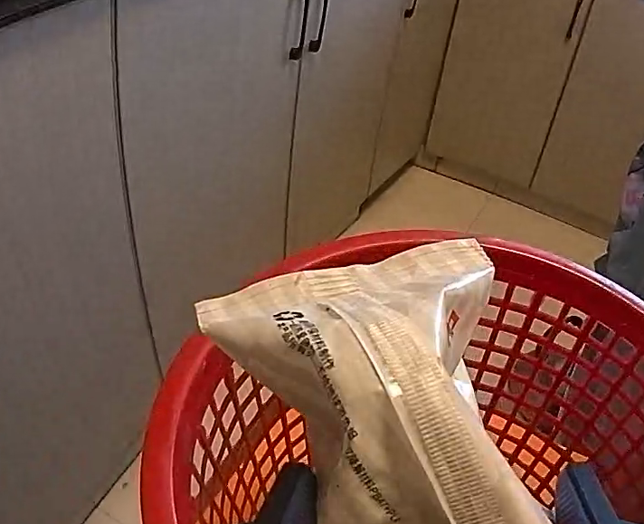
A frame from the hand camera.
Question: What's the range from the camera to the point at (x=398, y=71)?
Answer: 50.4 inches

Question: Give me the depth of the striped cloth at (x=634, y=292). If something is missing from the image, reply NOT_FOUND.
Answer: NOT_FOUND

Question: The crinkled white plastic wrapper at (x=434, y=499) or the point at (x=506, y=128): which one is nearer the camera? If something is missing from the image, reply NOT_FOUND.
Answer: The crinkled white plastic wrapper at (x=434, y=499)

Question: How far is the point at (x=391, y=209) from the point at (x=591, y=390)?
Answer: 52.6 inches

